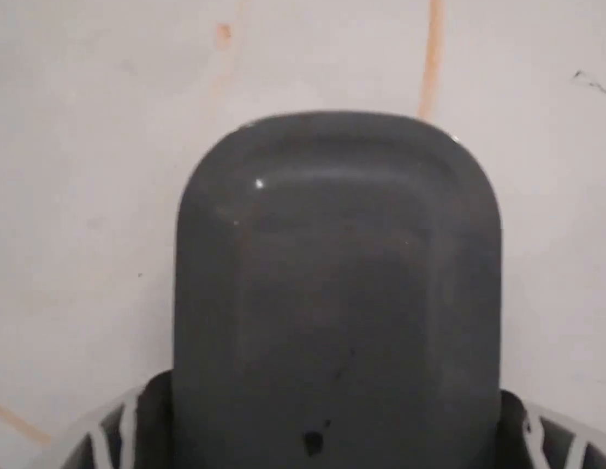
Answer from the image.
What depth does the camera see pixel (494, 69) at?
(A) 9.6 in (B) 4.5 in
B
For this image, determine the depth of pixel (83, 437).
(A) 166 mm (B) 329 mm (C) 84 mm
C
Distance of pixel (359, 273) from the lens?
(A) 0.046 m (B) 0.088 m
B
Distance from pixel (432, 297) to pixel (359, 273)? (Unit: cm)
1.3 cm
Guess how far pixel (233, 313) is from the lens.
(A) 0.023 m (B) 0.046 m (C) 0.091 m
C
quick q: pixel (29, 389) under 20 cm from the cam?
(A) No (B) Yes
B
